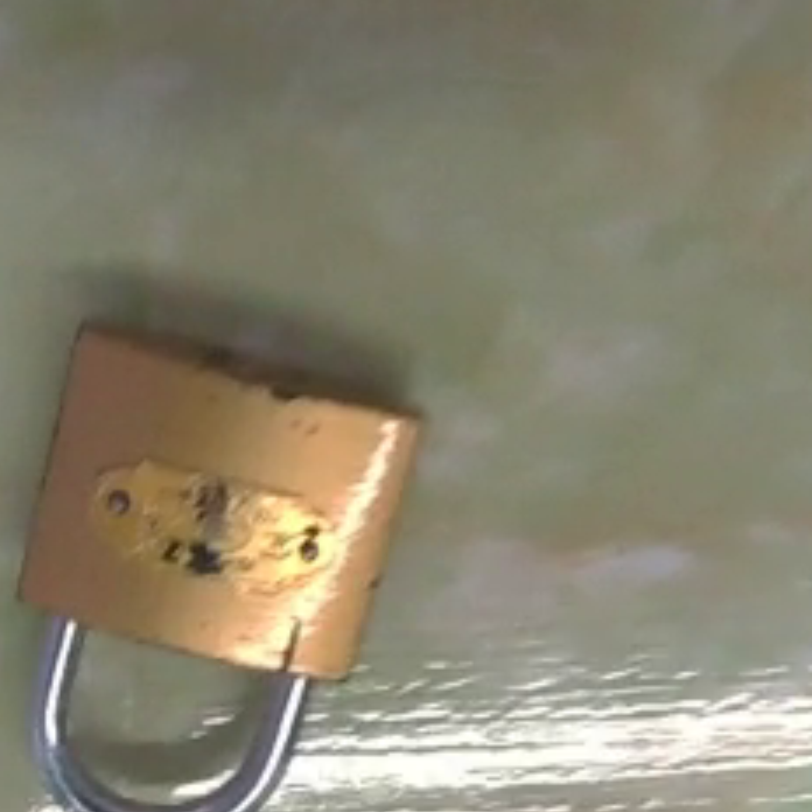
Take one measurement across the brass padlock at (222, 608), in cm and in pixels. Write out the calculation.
Physical size ≈ 4.7 cm
Edges: (26, 561), (360, 641)
Apparent size = √((360 − 26)² + (641 − 561)²) = 343 px
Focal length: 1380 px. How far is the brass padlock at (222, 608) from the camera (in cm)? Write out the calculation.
Distance from the camera = focal length × physical size ÷ apparent size = 1380 × 4.7 ÷ 343 = 18.9 cm
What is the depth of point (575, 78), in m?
0.188
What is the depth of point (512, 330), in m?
0.195
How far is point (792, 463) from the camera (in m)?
0.201
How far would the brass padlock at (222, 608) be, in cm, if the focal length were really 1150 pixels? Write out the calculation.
Distance from the camera = focal length × physical size ÷ apparent size = 1150 × 4.7 ÷ 343 = 15.8 cm
